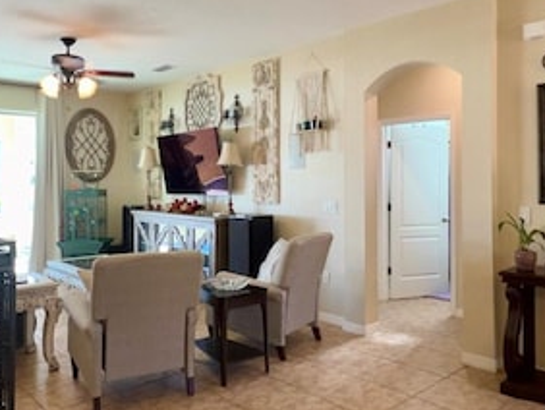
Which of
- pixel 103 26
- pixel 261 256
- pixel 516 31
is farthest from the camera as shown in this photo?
pixel 261 256

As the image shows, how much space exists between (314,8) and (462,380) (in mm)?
2971

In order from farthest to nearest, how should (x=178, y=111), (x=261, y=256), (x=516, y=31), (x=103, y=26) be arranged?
(x=178, y=111) > (x=261, y=256) > (x=103, y=26) > (x=516, y=31)

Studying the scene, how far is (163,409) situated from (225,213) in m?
3.01

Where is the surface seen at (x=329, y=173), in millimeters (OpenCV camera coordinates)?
(550, -325, 4800)

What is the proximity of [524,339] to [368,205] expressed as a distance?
5.43 ft

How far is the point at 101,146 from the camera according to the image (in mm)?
7490

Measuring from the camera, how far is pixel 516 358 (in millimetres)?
3311

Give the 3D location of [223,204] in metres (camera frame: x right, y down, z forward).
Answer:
(-0.61, -0.03, 6.08)

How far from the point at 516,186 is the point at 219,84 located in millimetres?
3695

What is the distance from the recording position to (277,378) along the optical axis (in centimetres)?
360

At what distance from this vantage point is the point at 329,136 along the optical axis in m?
4.77

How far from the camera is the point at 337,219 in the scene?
4759mm

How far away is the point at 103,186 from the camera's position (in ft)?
24.7

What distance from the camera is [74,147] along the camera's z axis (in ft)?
23.5

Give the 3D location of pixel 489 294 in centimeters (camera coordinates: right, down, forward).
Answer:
(158, 64, 368)

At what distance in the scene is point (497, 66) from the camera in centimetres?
357

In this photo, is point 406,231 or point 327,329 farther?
point 406,231

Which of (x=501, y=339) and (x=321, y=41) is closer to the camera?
(x=501, y=339)

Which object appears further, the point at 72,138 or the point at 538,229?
the point at 72,138

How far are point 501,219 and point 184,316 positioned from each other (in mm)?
2352

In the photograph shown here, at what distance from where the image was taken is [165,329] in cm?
321

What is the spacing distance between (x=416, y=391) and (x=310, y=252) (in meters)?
1.23
